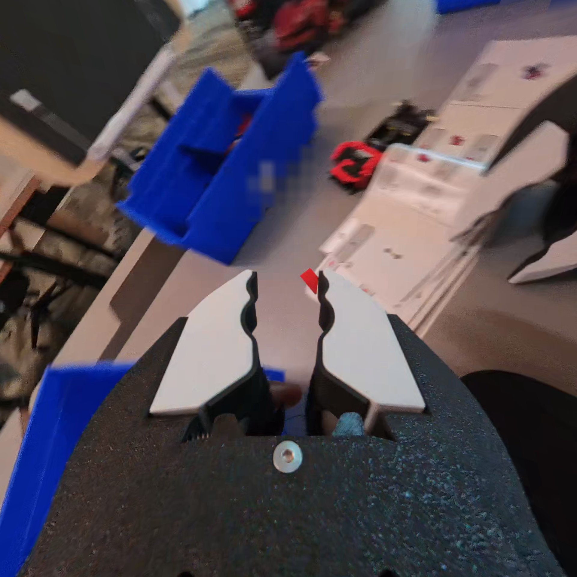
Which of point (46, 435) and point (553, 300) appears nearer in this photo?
point (553, 300)

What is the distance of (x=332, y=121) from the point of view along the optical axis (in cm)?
38.2

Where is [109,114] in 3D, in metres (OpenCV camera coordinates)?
(-0.268, -0.260, 0.363)

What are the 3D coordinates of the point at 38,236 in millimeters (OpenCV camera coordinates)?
(-3340, -689, 3235)

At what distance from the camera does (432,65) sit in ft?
1.073

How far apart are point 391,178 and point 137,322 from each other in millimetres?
463

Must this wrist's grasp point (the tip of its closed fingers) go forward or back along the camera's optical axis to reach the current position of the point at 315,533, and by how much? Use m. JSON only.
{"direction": "back", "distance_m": 0.104}

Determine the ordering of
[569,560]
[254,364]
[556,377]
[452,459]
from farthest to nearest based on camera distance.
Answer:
[556,377], [569,560], [254,364], [452,459]

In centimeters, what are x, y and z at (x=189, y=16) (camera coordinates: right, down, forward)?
(-144.8, -399.2, 355.1)

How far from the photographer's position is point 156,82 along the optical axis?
37.6 centimetres

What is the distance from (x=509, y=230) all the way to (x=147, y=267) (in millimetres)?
556

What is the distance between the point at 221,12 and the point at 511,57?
443.2 cm

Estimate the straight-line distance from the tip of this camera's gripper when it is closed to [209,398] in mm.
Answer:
90

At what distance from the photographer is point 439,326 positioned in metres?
0.218

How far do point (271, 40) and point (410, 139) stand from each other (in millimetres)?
383

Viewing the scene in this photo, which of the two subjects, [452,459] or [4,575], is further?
[4,575]

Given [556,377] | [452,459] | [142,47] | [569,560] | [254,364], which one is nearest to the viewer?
[452,459]

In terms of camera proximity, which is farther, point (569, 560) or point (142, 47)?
point (142, 47)

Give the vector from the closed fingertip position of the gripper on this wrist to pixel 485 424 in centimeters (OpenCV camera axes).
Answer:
(4.8, 4.2, -8.6)

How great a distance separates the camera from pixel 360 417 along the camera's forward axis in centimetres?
6.0

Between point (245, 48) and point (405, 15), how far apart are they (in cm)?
281.8

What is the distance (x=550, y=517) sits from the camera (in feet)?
0.465

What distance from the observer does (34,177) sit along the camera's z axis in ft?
3.691

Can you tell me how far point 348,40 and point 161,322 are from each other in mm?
604

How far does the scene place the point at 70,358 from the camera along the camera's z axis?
50.4 centimetres

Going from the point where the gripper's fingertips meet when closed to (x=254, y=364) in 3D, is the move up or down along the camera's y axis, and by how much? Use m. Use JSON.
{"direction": "down", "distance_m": 0.032}

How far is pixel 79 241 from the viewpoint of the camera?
63.27 inches
